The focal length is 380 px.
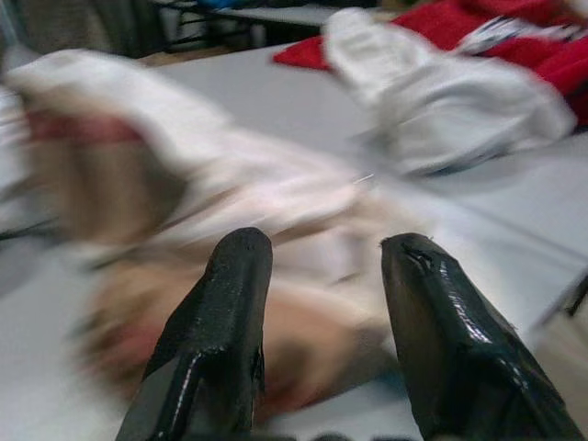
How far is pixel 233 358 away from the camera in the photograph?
0.06 m

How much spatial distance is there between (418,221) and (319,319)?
0.417ft

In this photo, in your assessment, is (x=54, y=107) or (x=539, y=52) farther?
(x=539, y=52)

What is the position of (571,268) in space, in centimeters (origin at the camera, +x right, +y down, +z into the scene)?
(16.7, 2.7, 22.3)

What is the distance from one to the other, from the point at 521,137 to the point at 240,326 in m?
0.36

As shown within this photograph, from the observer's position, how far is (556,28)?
428mm

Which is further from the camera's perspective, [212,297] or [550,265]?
[550,265]

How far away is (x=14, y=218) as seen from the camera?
9.26 inches

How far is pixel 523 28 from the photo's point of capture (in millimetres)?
451

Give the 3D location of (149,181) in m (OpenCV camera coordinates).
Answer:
(-0.074, -0.021, 0.189)

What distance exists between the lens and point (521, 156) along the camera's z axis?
0.34 m

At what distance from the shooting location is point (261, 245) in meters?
0.09

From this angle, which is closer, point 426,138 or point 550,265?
point 550,265

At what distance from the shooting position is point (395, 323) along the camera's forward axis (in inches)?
3.55

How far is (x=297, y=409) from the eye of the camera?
0.15 meters

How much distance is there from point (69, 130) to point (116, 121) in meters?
0.03

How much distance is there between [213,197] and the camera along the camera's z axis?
0.20m

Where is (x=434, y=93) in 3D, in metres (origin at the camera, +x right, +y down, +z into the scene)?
(0.115, -0.107, 0.309)

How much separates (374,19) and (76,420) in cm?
64.9

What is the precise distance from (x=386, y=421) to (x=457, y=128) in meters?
0.24

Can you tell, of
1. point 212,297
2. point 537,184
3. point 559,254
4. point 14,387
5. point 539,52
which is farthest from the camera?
point 539,52

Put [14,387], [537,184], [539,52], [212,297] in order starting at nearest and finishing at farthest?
[212,297] < [14,387] < [537,184] < [539,52]

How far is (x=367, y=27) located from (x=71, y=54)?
0.45 metres
